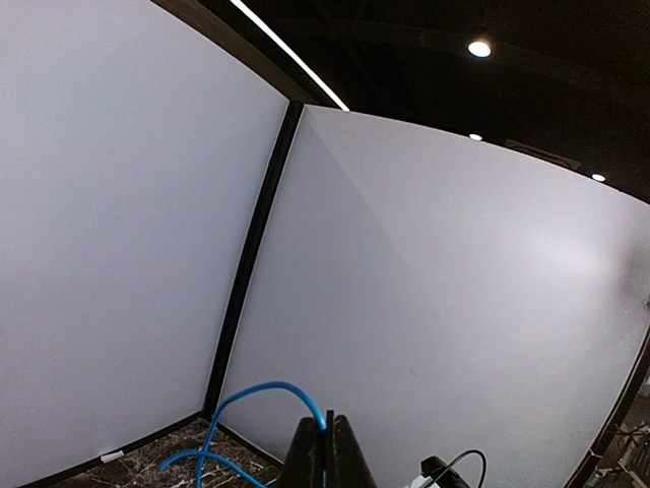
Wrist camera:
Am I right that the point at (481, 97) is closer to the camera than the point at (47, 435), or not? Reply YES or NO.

NO

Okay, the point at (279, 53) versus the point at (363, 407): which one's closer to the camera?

The point at (363, 407)

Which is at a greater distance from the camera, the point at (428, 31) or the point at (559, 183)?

The point at (428, 31)

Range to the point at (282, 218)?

Around 909 mm

